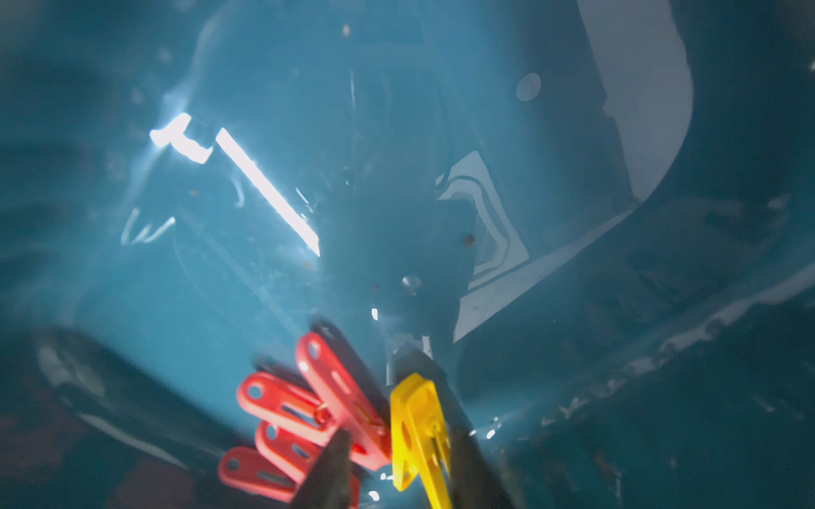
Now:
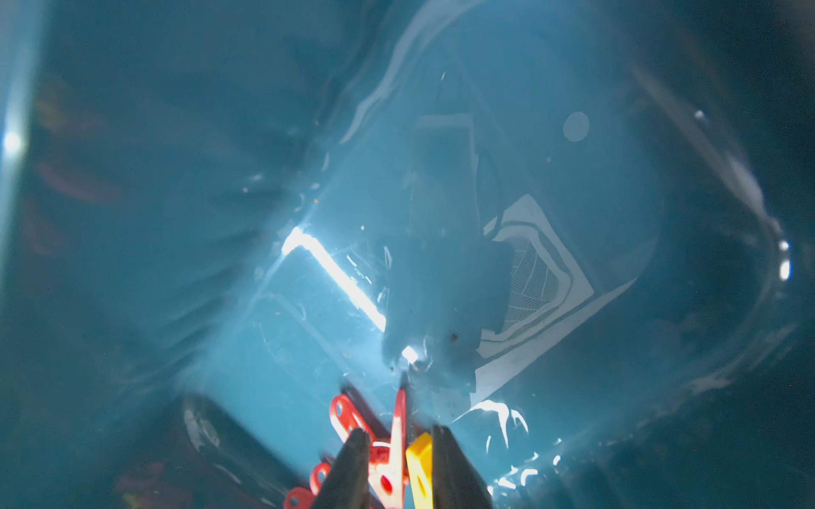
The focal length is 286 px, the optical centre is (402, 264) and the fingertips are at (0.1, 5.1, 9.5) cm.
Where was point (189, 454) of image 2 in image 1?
[53, 407]
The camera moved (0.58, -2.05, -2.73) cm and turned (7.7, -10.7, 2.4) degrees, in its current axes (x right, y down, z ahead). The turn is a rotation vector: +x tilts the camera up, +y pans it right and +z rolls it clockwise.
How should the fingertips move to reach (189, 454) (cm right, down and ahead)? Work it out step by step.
Match in image 1: (53, 407)
Lens distortion: small
Corrected for the turn = (53, 407) rotated by (-7.7, 10.7, -2.4) degrees = (149, 439)
Disparity in x = 149 - 189 = -40 px
Pixels from centre = 149 - 402 = -253 px
Depth = (focal length * move right - pixels from centre * move ahead) / disparity = (286 * 0.58 - (-253) * (-2.73)) / (-40) = (165.88 - 690.69) / (-40) = -524.81 / (-40) = 13.1 cm
Right of the camera ~ -9.8 cm
Down from the camera ~ 8.1 cm
Offset = (right, down, depth) - fingertips = (-9.8, 8.1, 13.1) - (0.1, 5.1, 9.5) = (-9.9, 3.0, 3.6) cm
Would closing now pinch that exact spot? no
